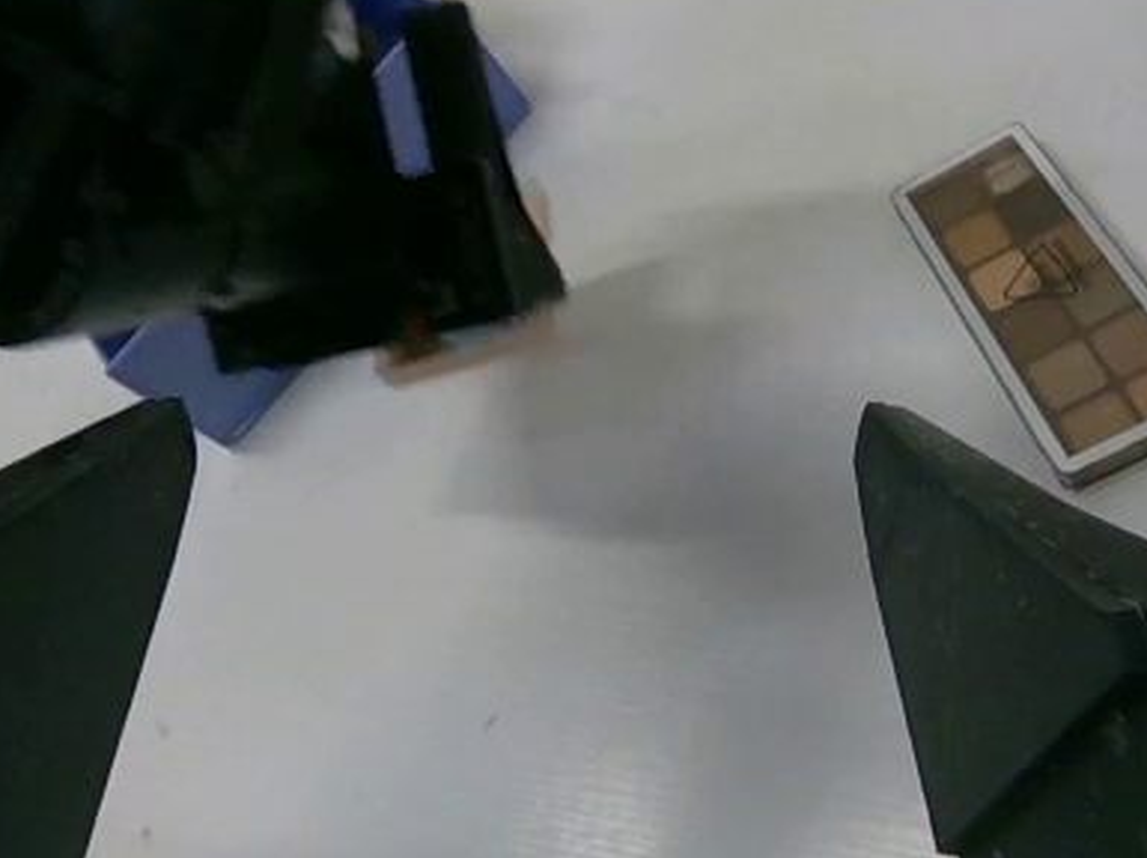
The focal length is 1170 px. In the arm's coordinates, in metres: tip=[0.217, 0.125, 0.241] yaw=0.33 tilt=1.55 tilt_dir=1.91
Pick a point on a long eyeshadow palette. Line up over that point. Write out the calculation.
Long eyeshadow palette: pixel (1109, 382)
Going straight down, the gripper lands at: (1013, 832)
Gap right in the picture ~ 0.057 m
Gap up in the picture ~ 0.116 m
Picture right, in the arm's axes = (cos(yaw), sin(yaw)) = (cos(0.33), sin(0.33)) = (0.946, 0.324)
Picture up, in the arm's axes = (-sin(yaw), cos(yaw)) = (-0.324, 0.946)
Move = gap right * picture right + gap up * picture up = 0.057 * (0.946, 0.324) + 0.116 * (-0.324, 0.946) = (0.016, 0.128) m
Goal = tip + move = (0.217, 0.125) + (0.016, 0.128) = (0.233, 0.253) m
Length of the move = sqrt(0.016**2 + 0.128**2) = 0.129 m
Lined up before the move (within 0.02 m)? 0.129 >= 0.02, so no
